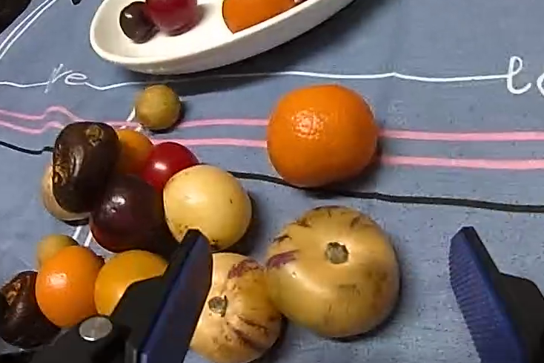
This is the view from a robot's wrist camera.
(1) If the orange at (321, 133) started tipping sideways toward the dark brown fruit at (81, 160), which side of the orange at (321, 133), left or right as the camera sees it, would need a brace?
Solution: left
(2) If someone pokes the right side of the orange at (321, 133) from the camera's perspective, does it slide closer or farther with respect to the dark brown fruit at (81, 160)?
Solution: closer
